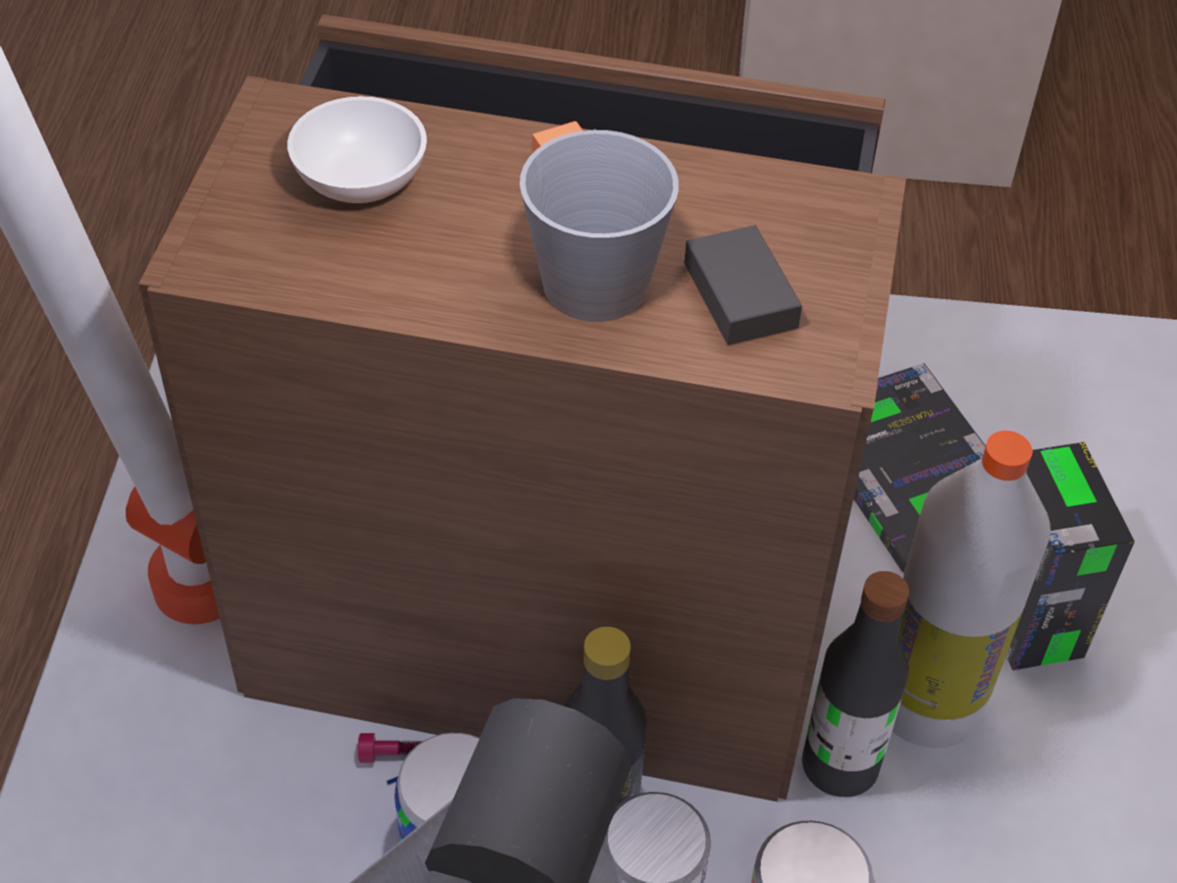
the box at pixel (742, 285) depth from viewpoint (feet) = 3.4
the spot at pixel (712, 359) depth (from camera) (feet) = 3.3
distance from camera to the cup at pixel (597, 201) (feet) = 3.4
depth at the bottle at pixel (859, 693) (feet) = 4.1
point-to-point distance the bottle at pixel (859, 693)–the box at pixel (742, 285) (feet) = 1.2
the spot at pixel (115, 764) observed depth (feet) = 4.4
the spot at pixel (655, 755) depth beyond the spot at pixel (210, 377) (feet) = 0.8
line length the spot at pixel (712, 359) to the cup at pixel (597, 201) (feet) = 0.4
